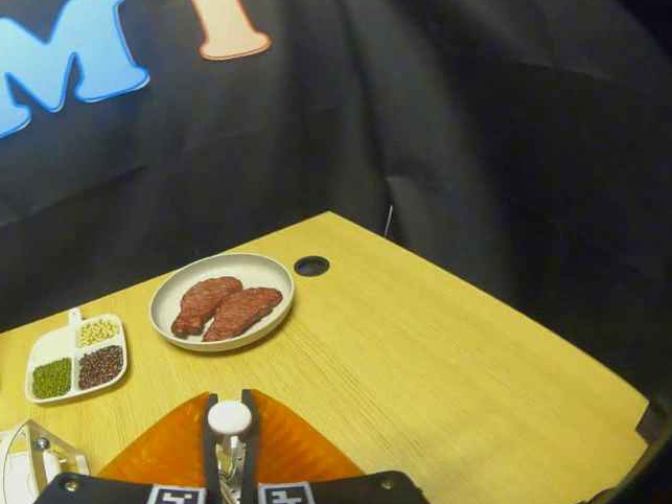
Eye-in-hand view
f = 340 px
Query: Depth-wise, which is further back, pixel (61,114) or pixel (164,271)?
A) pixel (164,271) B) pixel (61,114)
Result: A
Query: the orange plate near (288,449) or the divided tray near (76,358) nearer to camera
A) the orange plate B) the divided tray
Result: A
Query: For this image, determine the depth of the table near (445,394).
A) 164mm B) 281mm
Result: B
Query: Tell me how far into the scene pixel (478,82) sits, measured from the camera.
A) 650mm B) 1026mm C) 1619mm
Result: A
